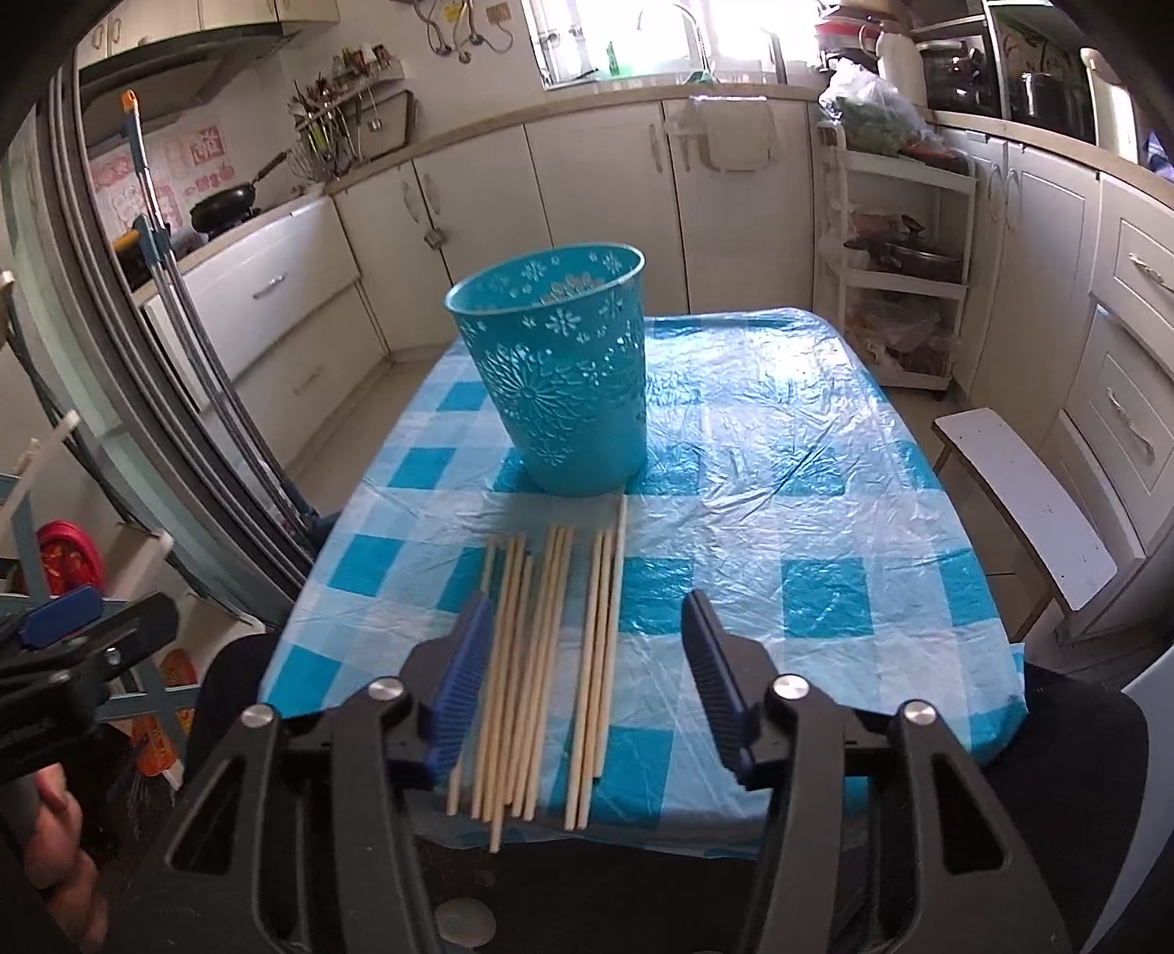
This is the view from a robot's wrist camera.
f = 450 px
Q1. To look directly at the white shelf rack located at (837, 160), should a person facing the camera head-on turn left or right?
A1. left

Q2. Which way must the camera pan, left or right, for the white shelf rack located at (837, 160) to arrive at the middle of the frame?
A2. right

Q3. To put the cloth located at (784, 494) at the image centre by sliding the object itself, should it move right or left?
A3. left

